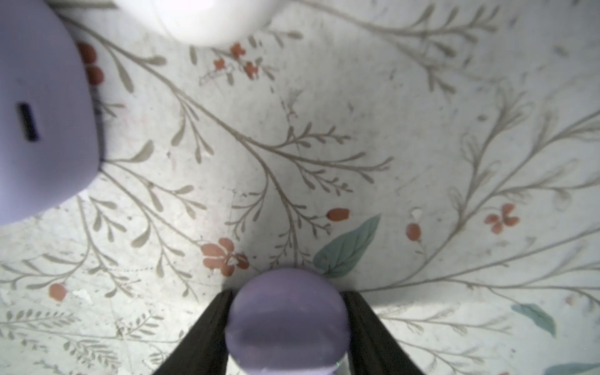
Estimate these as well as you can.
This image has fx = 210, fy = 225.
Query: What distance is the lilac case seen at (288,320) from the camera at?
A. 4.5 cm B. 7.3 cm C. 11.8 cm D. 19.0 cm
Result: B
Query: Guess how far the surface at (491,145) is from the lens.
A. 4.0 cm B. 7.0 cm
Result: B
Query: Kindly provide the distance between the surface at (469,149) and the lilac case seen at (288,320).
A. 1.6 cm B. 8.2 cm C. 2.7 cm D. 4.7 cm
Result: B
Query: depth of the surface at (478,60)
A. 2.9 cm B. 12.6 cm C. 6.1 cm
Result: C
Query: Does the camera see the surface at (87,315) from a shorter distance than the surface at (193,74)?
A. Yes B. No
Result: B
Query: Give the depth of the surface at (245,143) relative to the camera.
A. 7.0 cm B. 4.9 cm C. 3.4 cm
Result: A
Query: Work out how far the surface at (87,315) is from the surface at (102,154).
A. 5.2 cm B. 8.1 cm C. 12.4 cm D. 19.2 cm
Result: B
